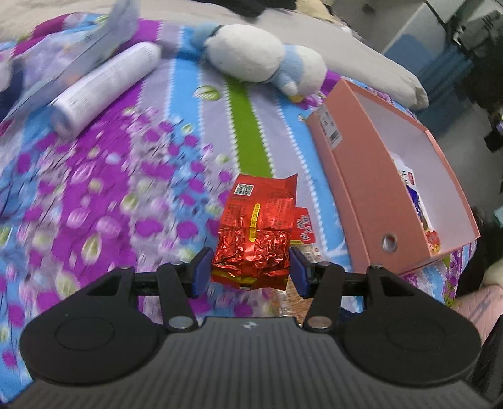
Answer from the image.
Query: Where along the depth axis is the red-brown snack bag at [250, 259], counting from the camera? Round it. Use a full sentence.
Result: The z-distance from the camera to the red-brown snack bag at [250, 259] is 6 in.
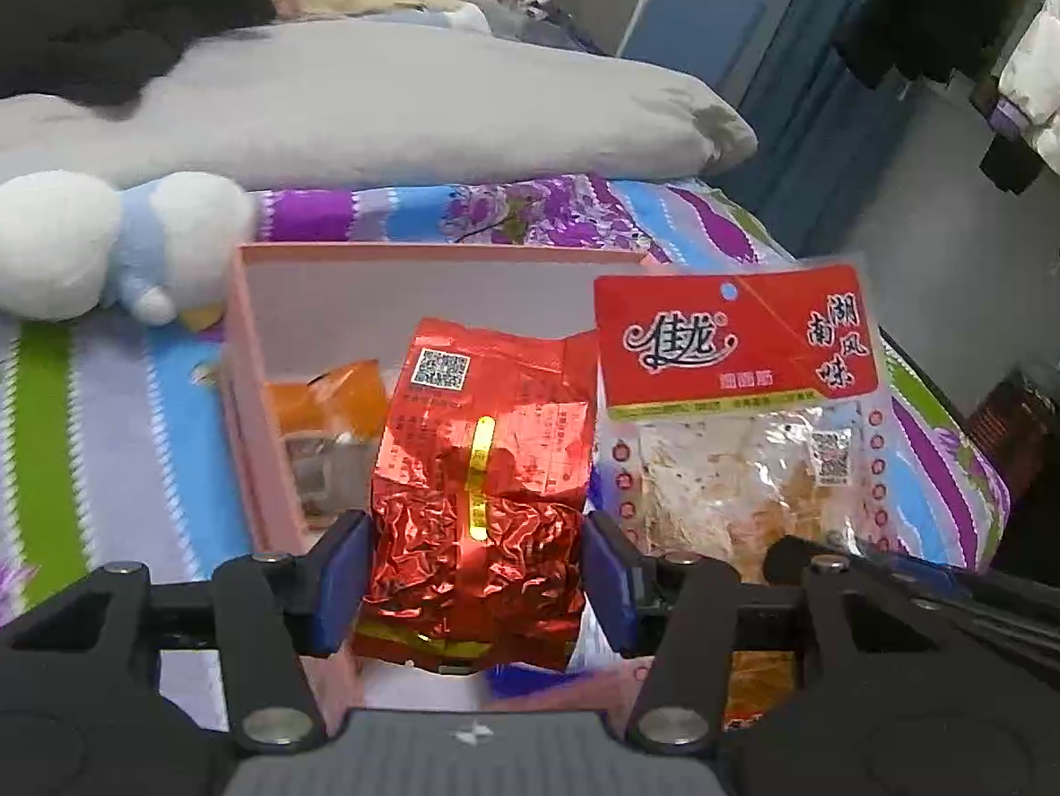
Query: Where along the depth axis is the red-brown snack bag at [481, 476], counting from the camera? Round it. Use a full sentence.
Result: The z-distance from the camera to the red-brown snack bag at [481, 476] is 6 in.
